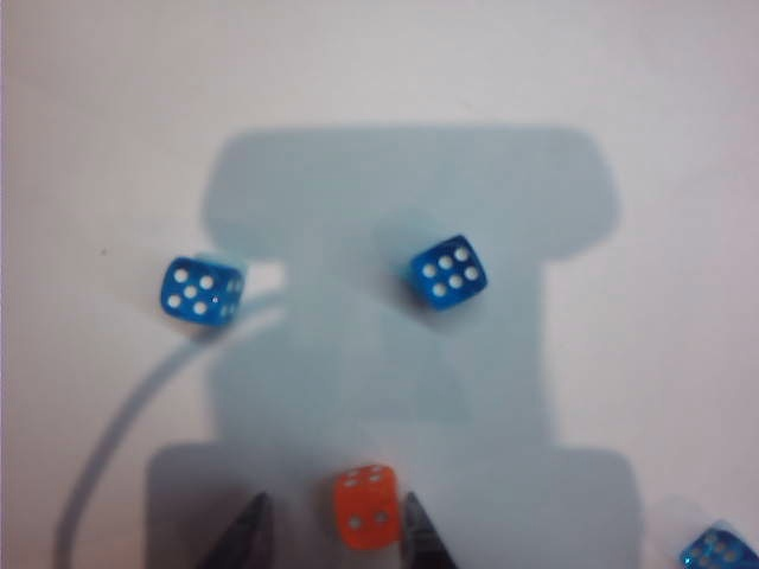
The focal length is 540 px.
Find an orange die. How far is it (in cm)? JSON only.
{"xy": [368, 512], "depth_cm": 10.1}
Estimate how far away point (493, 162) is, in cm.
11.0
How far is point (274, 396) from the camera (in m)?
0.112
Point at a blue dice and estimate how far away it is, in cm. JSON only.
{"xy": [446, 273], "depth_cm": 10.1}
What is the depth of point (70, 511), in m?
0.114
